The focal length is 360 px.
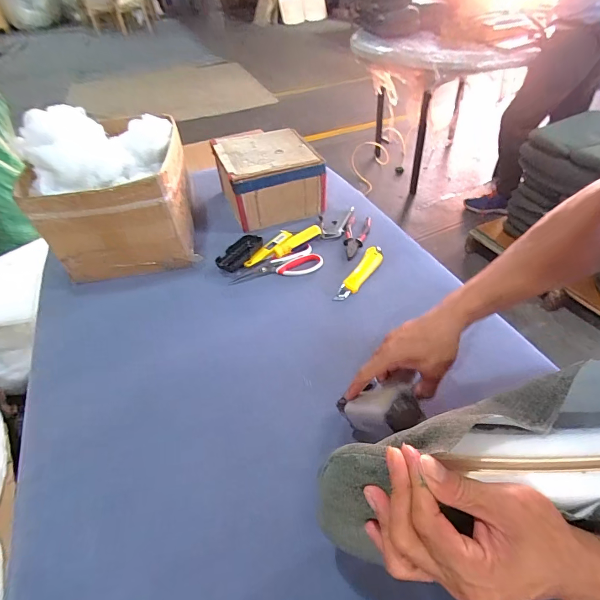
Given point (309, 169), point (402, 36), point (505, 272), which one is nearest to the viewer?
point (505, 272)

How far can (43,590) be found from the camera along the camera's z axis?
38.8 centimetres

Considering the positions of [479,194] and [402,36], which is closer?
[402,36]

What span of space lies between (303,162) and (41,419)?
66.9 centimetres

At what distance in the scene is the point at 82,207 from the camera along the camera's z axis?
0.63 metres

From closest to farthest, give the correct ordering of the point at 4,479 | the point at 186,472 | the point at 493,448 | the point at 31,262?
the point at 493,448, the point at 186,472, the point at 4,479, the point at 31,262

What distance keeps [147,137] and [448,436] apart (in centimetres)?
74.7

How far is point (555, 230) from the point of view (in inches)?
14.59

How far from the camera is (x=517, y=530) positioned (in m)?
0.20

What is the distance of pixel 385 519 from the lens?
0.24 m

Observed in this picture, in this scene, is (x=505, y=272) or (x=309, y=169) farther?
(x=309, y=169)

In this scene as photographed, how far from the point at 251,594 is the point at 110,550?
0.557 ft

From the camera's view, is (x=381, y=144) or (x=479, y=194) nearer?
(x=479, y=194)

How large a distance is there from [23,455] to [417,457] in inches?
21.48

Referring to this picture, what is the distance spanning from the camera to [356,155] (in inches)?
103.15

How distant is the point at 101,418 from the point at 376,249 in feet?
1.85

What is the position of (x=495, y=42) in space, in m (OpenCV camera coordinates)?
(0.913, -1.194, 1.678)

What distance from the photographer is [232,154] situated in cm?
83.5

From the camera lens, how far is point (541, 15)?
1683 mm

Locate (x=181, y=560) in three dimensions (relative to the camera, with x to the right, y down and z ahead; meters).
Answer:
(-0.131, 0.290, 0.395)

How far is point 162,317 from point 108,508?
0.32 m

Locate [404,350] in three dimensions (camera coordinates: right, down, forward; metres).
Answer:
(0.122, 0.059, 0.409)

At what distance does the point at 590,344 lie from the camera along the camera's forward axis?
141.0 centimetres
